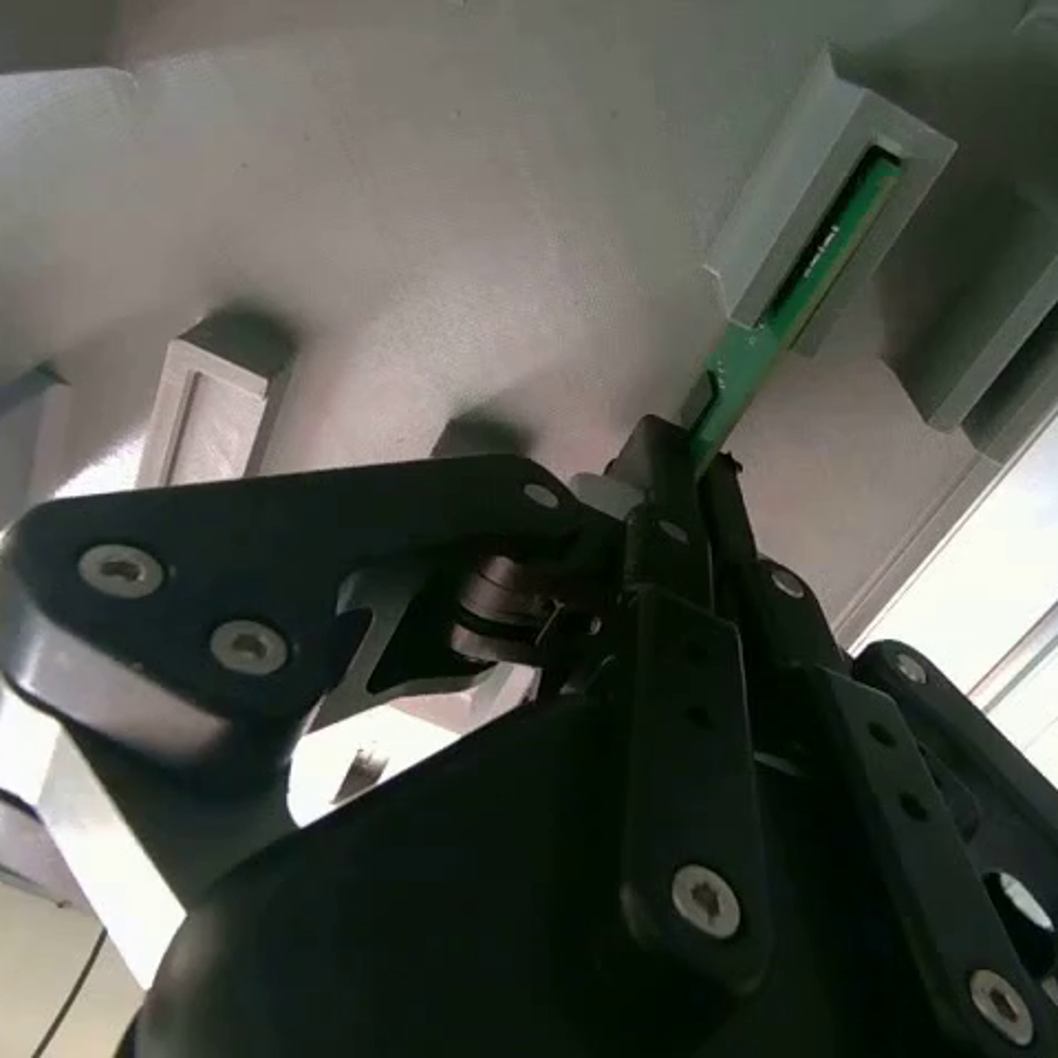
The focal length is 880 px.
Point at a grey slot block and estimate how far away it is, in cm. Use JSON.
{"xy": [836, 120], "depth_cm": 11.8}
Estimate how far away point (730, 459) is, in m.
0.16
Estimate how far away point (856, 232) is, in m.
0.12
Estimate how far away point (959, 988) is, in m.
0.07
